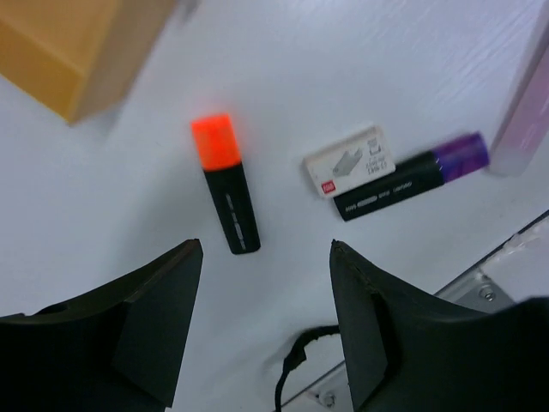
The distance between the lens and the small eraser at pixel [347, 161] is 0.222 m.
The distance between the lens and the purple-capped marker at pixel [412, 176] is 0.227 m.
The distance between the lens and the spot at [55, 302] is 0.298 m.
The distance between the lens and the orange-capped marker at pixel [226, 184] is 0.230 m.
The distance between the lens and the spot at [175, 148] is 0.236 m.
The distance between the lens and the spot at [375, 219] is 0.256 m.
